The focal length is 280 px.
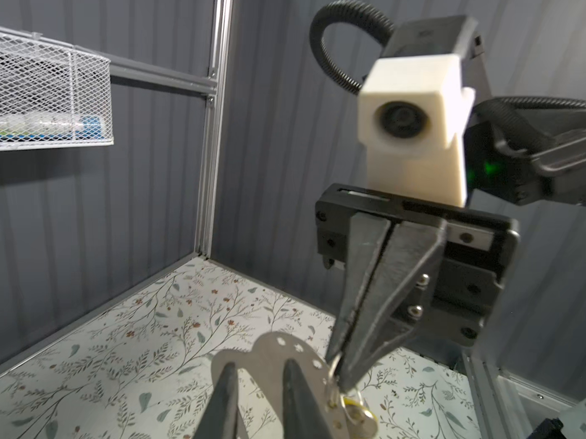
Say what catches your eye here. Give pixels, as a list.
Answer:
- yellow tag [353, 401]

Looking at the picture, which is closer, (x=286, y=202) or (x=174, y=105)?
(x=174, y=105)

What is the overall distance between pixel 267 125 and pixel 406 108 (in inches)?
25.47

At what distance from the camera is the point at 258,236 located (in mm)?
818

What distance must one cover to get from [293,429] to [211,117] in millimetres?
784

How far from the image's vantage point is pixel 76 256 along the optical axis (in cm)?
50.5

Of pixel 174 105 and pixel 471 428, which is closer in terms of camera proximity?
pixel 471 428

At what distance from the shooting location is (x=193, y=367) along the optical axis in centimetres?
49.3

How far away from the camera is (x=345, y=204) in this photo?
0.575ft

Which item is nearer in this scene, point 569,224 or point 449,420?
point 449,420

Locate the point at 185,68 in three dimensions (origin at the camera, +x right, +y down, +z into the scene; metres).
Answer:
(-0.254, -0.334, 0.634)

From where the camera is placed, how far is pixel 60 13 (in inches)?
14.68

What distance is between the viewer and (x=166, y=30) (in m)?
0.56

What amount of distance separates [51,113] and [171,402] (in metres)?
0.42

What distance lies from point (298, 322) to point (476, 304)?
54.0cm

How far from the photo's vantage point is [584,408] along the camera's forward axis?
0.36 metres

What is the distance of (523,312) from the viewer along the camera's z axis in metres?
0.64

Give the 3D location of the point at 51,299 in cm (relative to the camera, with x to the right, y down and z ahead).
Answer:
(-45.2, 13.9, 47.8)
